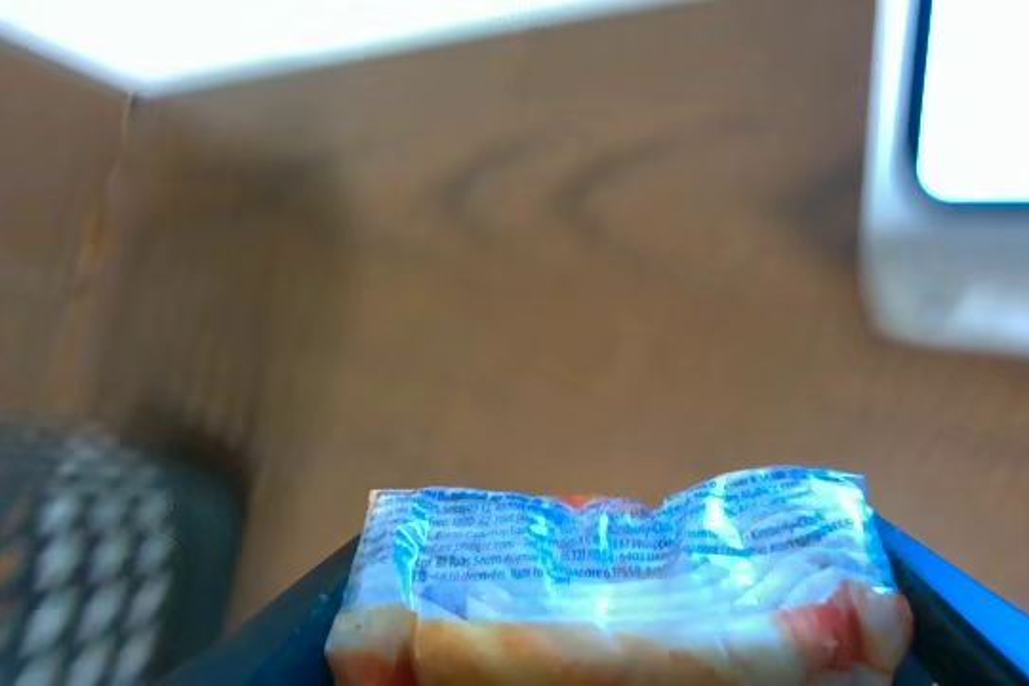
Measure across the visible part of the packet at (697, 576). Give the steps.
Real size ≈ 6.2 cm
Endpoints: (351, 576), (890, 576)
Size in the image = 890 - 351 = 539 px
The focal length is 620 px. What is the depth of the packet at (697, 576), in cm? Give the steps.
Depth = focal length × real size / size in the image = 620 × 6.2 / 539 = 7.1 cm
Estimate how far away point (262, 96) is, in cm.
47.1
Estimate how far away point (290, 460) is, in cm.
38.1
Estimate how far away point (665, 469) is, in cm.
24.3
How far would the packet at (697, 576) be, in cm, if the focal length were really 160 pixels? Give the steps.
Depth = focal length × real size / size in the image = 160 × 6.2 / 539 = 1.8 cm
